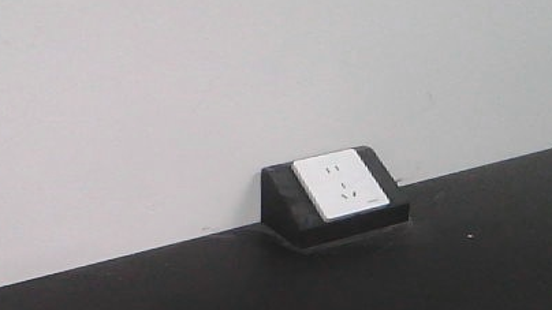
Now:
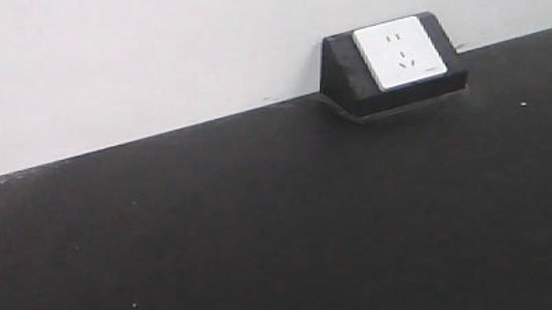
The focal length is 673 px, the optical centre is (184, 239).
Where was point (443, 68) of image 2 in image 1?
[385, 200]
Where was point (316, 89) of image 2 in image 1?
[257, 220]
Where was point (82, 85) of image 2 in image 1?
[4, 211]
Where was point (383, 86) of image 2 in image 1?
[326, 217]
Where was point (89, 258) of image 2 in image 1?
out of view
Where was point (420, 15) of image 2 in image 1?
[357, 148]
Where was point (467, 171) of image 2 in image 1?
[424, 305]
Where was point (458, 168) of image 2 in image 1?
[413, 302]
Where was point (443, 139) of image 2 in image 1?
[393, 272]
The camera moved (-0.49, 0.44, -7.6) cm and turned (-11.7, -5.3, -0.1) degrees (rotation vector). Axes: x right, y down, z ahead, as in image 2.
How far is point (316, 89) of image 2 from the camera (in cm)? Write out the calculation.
Match in image 1: (257, 220)
Lens distortion: small
With the camera's turn undone = (257, 220) rotated by (11.7, 5.3, 0.1) degrees = (324, 78)
Shift in y = 78 − 89 = -11 px
Pixels from centre = 78 − 239 = -161 px
Depth = (focal length × move down − pixels from centre × move ahead) / shift = (673 × 0.44 − (-161) × (-7.6)) / (-11) = (296.12 − 1223.6) / (-11) = -927.48 / (-11) = 84.3 cm
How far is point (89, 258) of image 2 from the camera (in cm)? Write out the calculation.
Match in image 1: out of view, so can't triangulate
Estimated depth ≈ 62.4 cm
